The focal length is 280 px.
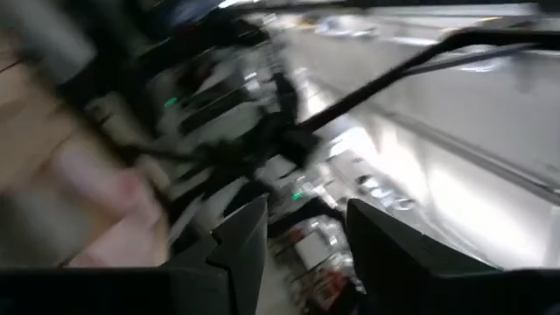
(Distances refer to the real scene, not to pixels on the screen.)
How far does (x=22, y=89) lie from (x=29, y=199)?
16.7cm

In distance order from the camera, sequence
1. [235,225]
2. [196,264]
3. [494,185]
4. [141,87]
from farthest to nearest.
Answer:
1. [494,185]
2. [141,87]
3. [235,225]
4. [196,264]

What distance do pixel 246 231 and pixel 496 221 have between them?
3453mm

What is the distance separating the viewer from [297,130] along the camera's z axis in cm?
50.7

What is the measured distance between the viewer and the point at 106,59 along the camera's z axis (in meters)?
0.620

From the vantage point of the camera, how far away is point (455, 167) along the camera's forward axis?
113.13 inches

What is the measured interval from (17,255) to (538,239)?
336.1cm

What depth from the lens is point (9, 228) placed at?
0.269 m

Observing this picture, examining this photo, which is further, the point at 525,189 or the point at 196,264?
the point at 525,189

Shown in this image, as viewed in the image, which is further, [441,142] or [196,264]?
[441,142]

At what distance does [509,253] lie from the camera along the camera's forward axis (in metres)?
2.764

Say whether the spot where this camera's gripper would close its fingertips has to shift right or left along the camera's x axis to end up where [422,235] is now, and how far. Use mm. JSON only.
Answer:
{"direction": "right", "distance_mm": 26}

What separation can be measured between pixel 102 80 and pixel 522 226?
328.1 centimetres

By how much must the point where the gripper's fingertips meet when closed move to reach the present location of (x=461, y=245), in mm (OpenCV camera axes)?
(2066, 971, 3143)

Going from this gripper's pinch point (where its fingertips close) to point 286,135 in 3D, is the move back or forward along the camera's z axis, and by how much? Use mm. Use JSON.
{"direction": "forward", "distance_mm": 395}

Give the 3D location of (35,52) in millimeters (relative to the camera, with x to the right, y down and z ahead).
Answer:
(-384, -168, 436)

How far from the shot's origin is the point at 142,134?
2.169ft

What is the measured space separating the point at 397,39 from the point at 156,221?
2.518m

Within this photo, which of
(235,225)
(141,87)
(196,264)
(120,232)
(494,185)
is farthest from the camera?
(494,185)

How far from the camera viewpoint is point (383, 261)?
74 mm

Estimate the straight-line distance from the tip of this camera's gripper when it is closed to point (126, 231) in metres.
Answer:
0.418

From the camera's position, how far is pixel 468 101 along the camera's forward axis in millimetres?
2390

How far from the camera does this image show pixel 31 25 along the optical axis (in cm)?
46.0

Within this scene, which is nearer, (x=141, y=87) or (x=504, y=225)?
(x=141, y=87)

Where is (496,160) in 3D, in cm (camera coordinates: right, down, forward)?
(186.0, 0.4, 243.6)

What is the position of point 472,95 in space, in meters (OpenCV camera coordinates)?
(1.580, -0.535, 2.338)

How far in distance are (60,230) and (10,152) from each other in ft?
0.333
